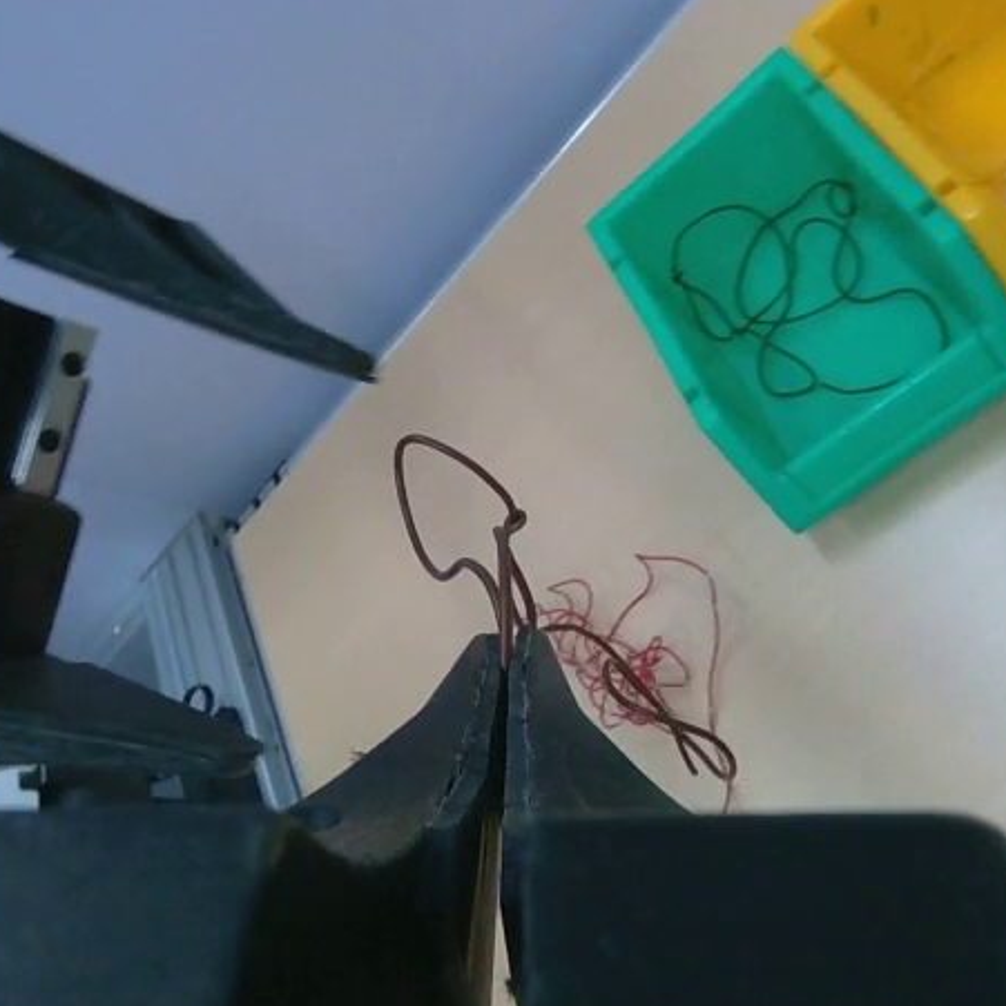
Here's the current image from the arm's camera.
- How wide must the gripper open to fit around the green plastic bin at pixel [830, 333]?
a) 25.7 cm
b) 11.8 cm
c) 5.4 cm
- b
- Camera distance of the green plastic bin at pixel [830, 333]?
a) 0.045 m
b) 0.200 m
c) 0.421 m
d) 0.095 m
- c
